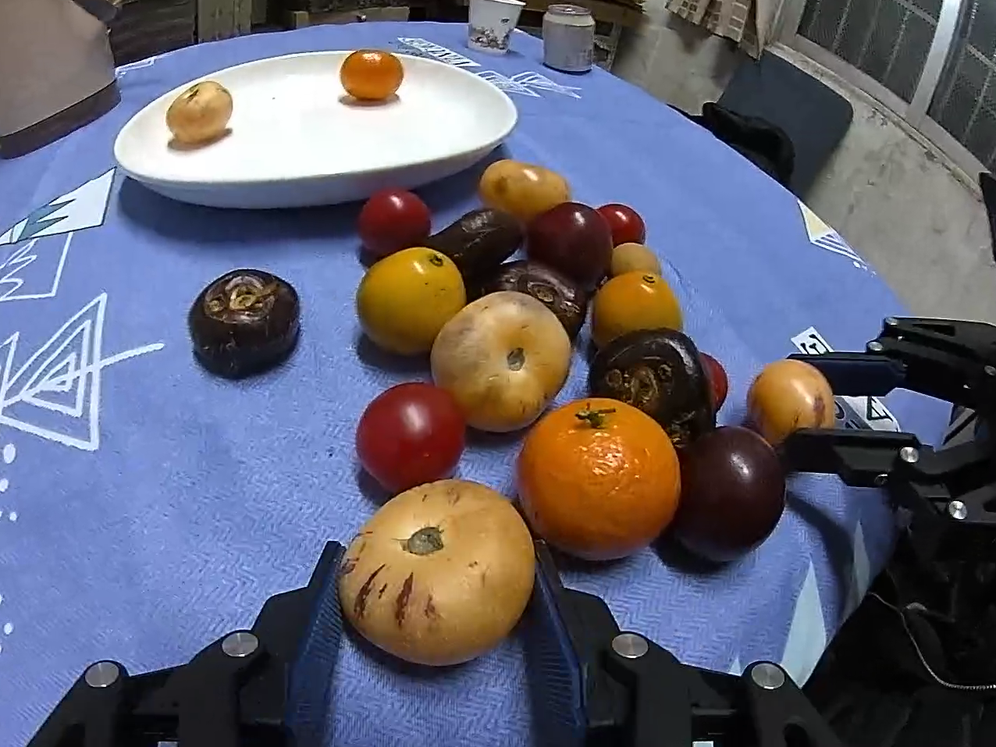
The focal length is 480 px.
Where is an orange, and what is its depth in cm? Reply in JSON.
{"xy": [597, 466], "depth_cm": 11.3}
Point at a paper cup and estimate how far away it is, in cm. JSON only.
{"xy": [489, 26], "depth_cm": 44.9}
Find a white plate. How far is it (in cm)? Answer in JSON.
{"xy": [302, 145], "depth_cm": 25.4}
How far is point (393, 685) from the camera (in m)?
0.110
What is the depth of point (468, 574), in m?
0.096
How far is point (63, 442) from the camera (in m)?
0.137
